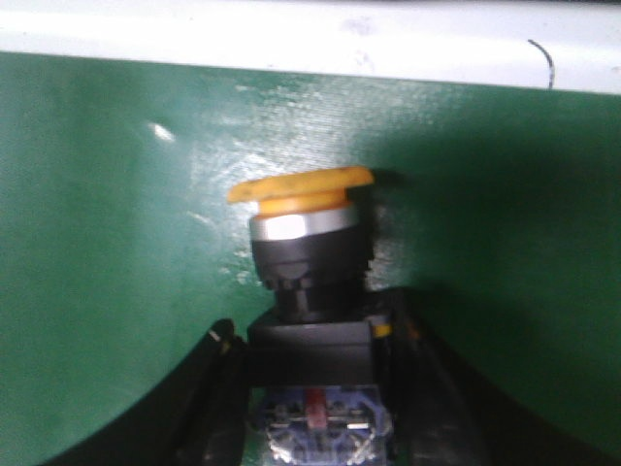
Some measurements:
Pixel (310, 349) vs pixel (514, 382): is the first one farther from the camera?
nope
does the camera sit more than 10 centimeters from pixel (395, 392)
nope
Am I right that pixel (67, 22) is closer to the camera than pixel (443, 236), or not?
nope
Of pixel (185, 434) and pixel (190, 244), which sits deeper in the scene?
pixel (190, 244)
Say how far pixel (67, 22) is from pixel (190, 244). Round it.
around 8 centimeters
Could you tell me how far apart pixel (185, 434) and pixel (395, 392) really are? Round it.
around 3 centimeters
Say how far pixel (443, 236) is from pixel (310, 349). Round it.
around 5 centimeters
